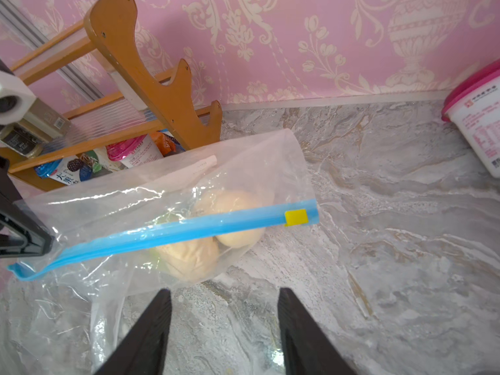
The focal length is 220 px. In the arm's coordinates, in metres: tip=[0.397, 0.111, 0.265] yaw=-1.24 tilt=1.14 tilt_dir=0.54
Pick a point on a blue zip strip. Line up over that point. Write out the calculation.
Blue zip strip: at (146, 237)
Going straight down, the gripper lands at: (304, 333)
Error right in the picture ≈ -0.071 m
Error up in the picture ≈ 0.046 m
Picture right, in the arm's axes = (cos(yaw), sin(yaw)) = (cos(-1.24), sin(-1.24)) = (0.325, -0.946)
Picture up, in the arm's axes = (-sin(yaw), cos(yaw)) = (0.946, 0.325)
Move = error right × picture right + error up × picture up = -0.071 × (0.325, -0.946) + 0.046 × (0.946, 0.325) = (0.020, 0.082) m
New position = tip + move = (0.397, 0.111) + (0.020, 0.082) = (0.417, 0.193) m
Distance to move = √(0.020² + 0.082²) = 0.084 m
Lined up before moving (within 0.02 m)? 0.084 ≥ 0.02, so no
